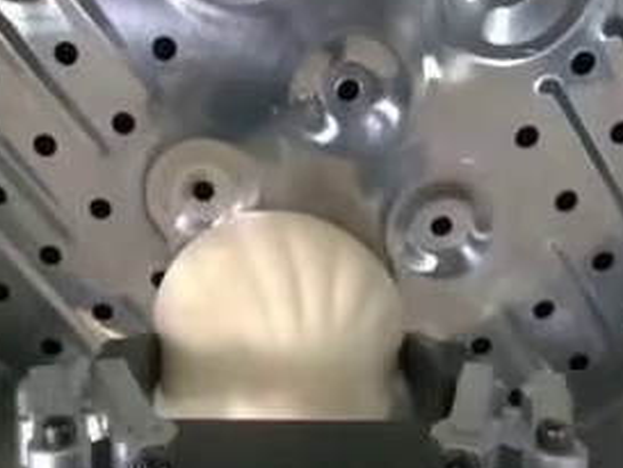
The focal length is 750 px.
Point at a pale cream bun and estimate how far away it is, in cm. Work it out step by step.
Location: (274, 316)
Opposite edges: (154, 315), (402, 315)
Size in pixels = 402 − 154 = 248 px
True size ≈ 7.6 cm
Depth = focal length × true size ÷ size in pixels = 750 × 7.6 ÷ 248 = 23.0 cm
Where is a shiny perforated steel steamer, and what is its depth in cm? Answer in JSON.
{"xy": [603, 115], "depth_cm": 20.9}
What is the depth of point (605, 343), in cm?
23.5
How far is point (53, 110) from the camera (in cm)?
21.1
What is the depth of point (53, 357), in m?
0.241
